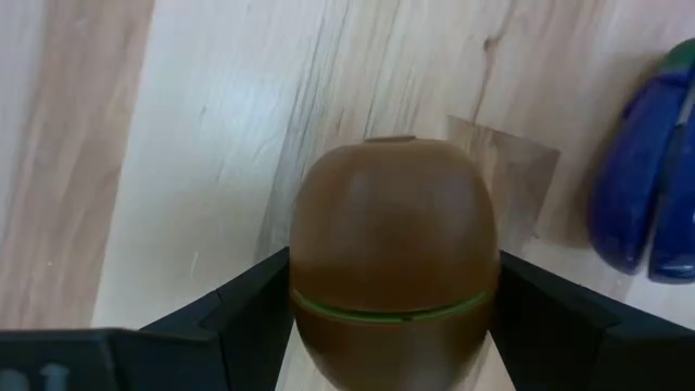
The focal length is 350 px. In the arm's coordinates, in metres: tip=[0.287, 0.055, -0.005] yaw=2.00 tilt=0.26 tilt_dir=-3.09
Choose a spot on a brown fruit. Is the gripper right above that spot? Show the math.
Brown fruit: pixel (392, 255)
Where the gripper would land: (383, 260)
Gap right in the image ≈ -0.004 m
Gap up in the image ≈ 0.012 m
Image right, in the arm's axes = (cos(yaw), sin(yaw)) = (cos(2.00), sin(2.00)) = (-0.416, 0.909)
Image up, in the arm's axes = (-sin(yaw), cos(yaw)) = (-0.909, -0.416)
Move = gap right × image right + gap up × image up = -0.004 × (-0.416, 0.909) + 0.012 × (-0.909, -0.416) = (-0.009, -0.009) m
Goal = tip + move = (0.287, 0.055) + (-0.009, -0.009) = (0.278, 0.046) m
Length of the move = √((-0.009)² + (-0.009)²) = 0.013 m
Lined up (within 0.02 m)? 0.013 < 0.02, so yes
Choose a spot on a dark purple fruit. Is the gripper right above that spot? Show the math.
Dark purple fruit: pixel (646, 186)
Where the gripper would land: (383, 260)
Gap right in the image ≈ 0.068 m
Gap up in the image ≈ 0.024 m
Image right, in the arm's axes = (cos(yaw), sin(yaw)) = (cos(2.00), sin(2.00)) = (-0.416, 0.909)
Image up, in the arm's axes = (-sin(yaw), cos(yaw)) = (-0.909, -0.416)
Move = gap right × image right + gap up × image up = 0.068 × (-0.416, 0.909) + 0.024 × (-0.909, -0.416) = (-0.050, 0.052) m
Goal = tip + move = (0.287, 0.055) + (-0.050, 0.052) = (0.237, 0.107) m
Length of the move = √((-0.050)² + 0.052²) = 0.072 m
Lined up (within 0.02 m)? 0.072 ≥ 0.02, so no
